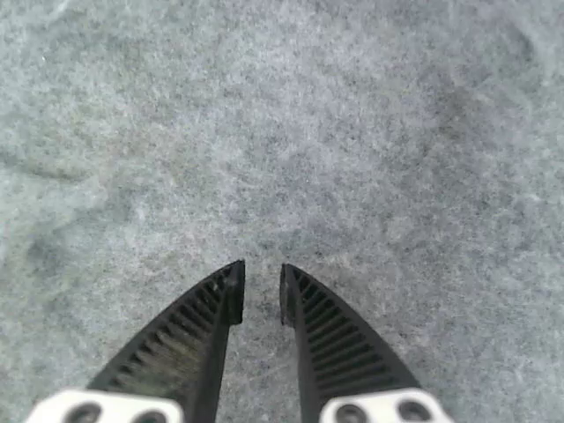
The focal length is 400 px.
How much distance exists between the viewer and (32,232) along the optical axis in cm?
13.1

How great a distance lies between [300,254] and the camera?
0.459 feet

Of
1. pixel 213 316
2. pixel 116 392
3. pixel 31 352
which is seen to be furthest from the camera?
pixel 31 352

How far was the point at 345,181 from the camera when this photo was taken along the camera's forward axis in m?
0.144

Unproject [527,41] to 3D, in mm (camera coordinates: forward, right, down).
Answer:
(156, 93, -67)

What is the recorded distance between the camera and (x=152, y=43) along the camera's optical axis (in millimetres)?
142

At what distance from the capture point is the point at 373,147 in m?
0.146

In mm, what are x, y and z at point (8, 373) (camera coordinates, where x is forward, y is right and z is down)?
(127, -91, 52)

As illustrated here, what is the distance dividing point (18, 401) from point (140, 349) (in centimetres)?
7.5

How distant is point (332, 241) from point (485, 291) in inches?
2.32

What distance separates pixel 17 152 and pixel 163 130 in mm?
48

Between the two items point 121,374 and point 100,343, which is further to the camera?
point 100,343

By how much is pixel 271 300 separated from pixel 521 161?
4.21 inches

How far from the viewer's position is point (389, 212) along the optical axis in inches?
5.67

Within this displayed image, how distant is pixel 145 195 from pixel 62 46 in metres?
0.060

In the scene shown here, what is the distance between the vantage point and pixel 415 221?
0.475 feet

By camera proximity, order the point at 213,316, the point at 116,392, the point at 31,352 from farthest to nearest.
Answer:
the point at 31,352, the point at 213,316, the point at 116,392

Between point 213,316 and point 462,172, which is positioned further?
point 462,172

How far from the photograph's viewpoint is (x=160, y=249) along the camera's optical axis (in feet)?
0.444

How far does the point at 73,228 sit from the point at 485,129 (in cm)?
15.1

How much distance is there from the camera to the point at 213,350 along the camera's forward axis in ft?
0.299

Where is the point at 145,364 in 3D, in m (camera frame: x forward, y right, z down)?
(0.082, -0.030, 0.031)

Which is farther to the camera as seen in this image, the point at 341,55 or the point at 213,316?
the point at 341,55
